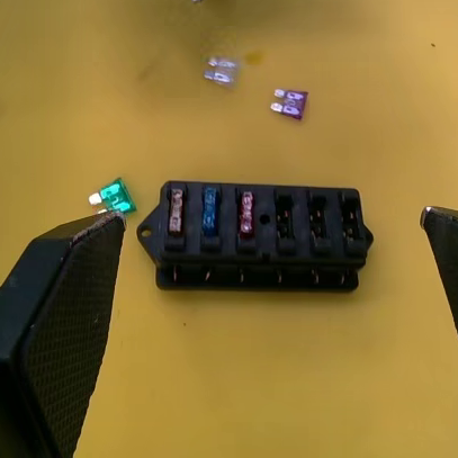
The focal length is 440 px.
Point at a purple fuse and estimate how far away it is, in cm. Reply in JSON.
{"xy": [289, 104], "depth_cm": 24.6}
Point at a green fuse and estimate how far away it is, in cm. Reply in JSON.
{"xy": [115, 198], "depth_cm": 21.0}
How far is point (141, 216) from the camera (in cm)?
21.0
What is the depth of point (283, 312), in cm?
19.7
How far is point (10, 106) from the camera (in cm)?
22.6
